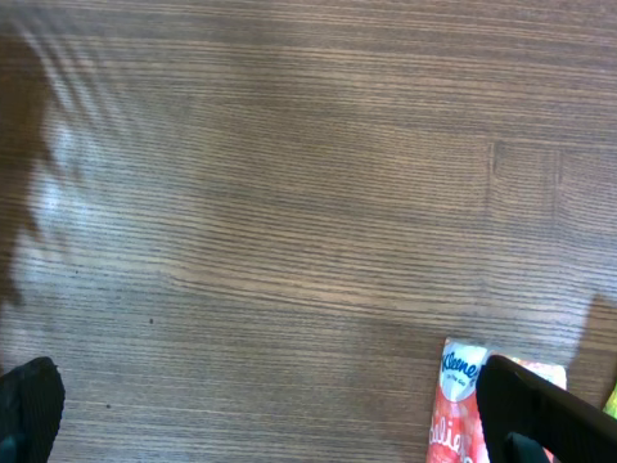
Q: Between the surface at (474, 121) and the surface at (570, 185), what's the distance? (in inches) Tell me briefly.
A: That's roughly 2.4 inches.
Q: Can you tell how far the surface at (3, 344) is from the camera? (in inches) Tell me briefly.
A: Its depth is about 7.6 inches.
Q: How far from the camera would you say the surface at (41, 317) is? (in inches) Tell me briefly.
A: 7.7 inches or so.
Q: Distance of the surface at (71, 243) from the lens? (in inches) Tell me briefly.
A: It's about 8.0 inches away.
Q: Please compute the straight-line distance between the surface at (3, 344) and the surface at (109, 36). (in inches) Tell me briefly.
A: Best guess: 6.7 inches.
